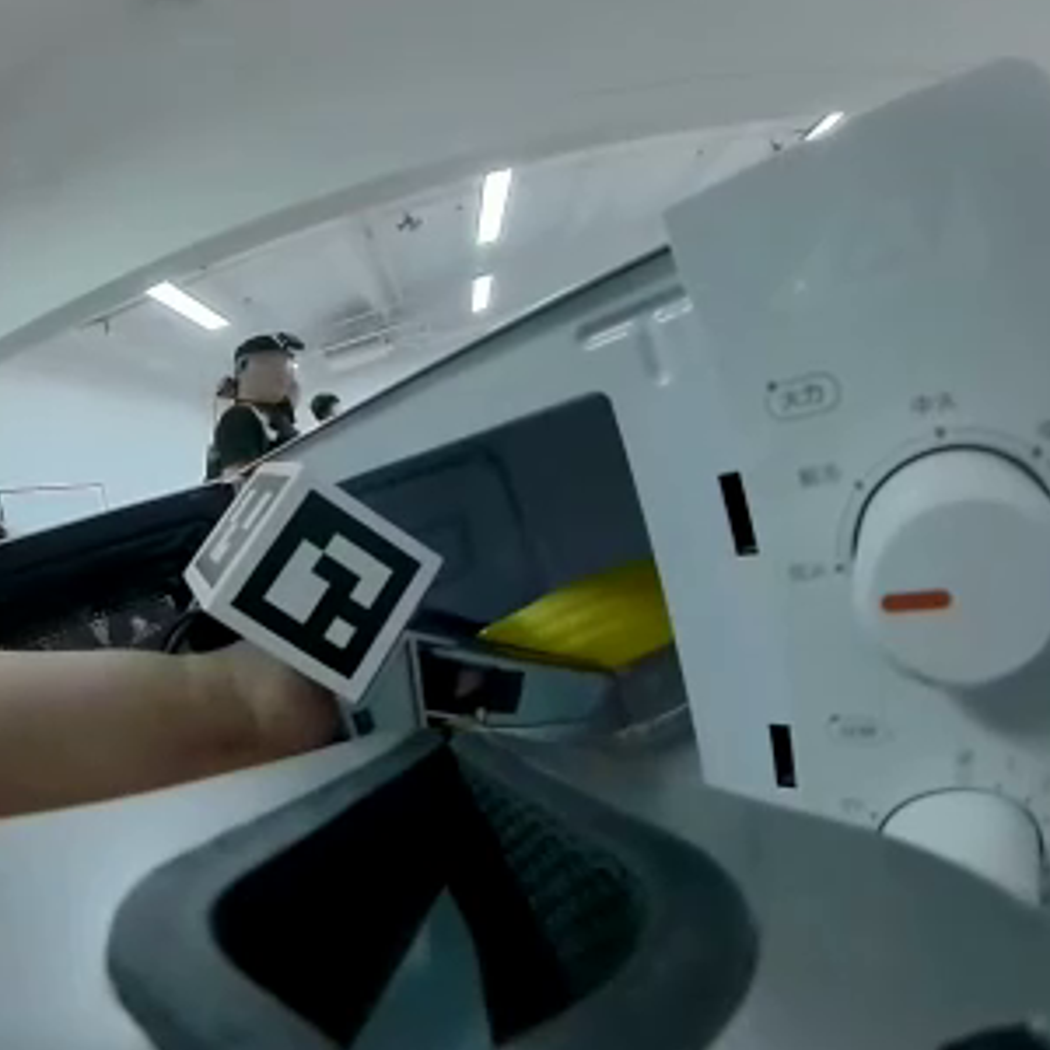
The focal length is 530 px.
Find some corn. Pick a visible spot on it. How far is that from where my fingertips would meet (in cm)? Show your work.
Where the fingertips would meet: pixel (426, 711), depth ≈ 10.7 cm
Corn: pixel (596, 617), depth ≈ 25.6 cm
Forward = object depth - fingertip depth = 25.6 - 10.7 = 14.9 cm
Right of the fingertips ≈ 7.6 cm
Down from the fingertips ≈ 2.5 cm
Distance = √(forward² + right² + down²) = √(14.9² + 7.6² + 2.5²) = 16.9 cm
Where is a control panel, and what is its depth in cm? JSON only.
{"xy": [918, 572], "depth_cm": 6.9}
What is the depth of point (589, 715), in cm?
24.0
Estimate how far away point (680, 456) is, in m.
0.141
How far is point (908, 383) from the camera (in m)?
0.076
